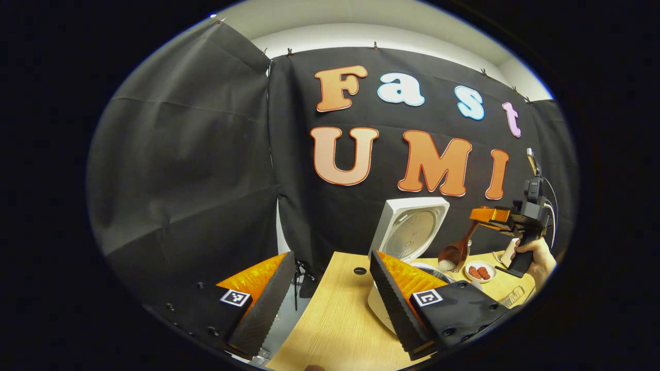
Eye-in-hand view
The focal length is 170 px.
- As seen in the photo, which lies farther from the camera: point x=286, y=271 or point x=268, y=207?
- Of the pair point x=286, y=271 and point x=268, y=207, the one farther out is point x=268, y=207.
- Point x=303, y=139 from point x=282, y=216, distance?
- distance from point x=303, y=139 to point x=282, y=216 is roughly 510 mm
- Estimate how far from the lens point x=426, y=134 is.
- In camera coordinates, point x=426, y=134 has a depth of 618 mm.
- Depth of point x=462, y=253 from the viewer?
- The camera is separated from point x=462, y=253 by 256 mm.
